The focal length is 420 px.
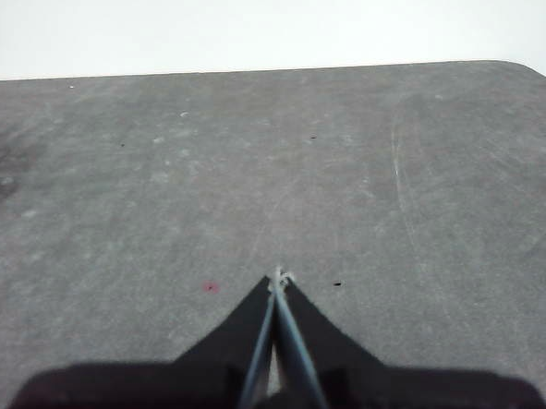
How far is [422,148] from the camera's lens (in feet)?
1.514

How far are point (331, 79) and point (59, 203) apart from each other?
1.487 feet

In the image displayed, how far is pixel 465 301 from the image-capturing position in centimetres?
27.7

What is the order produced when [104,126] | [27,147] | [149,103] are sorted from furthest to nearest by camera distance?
1. [149,103]
2. [104,126]
3. [27,147]

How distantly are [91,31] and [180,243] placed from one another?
0.514 metres

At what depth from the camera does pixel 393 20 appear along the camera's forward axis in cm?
68.0

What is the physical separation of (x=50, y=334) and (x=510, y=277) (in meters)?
0.311

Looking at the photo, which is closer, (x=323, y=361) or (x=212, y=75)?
(x=323, y=361)

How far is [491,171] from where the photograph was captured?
1.355 feet

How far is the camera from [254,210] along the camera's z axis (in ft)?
1.230

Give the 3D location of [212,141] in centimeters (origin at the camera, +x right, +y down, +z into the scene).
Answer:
(-7.2, -7.5, 49.7)

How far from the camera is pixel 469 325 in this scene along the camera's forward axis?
26.1cm

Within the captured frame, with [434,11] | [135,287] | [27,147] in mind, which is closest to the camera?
[135,287]

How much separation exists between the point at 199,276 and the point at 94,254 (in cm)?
9.1

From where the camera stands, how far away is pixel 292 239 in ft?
1.110

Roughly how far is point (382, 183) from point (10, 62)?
0.665 metres

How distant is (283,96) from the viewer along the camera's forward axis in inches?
24.35

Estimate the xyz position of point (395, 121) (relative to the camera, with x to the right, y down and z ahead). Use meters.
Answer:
(0.156, -0.105, 0.526)

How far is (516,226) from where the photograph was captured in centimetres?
33.9

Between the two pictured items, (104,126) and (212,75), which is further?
(212,75)

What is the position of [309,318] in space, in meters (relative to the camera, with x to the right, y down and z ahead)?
(0.009, 0.027, 0.098)

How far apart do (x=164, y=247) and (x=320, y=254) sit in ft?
0.407

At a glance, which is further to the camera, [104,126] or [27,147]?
[104,126]
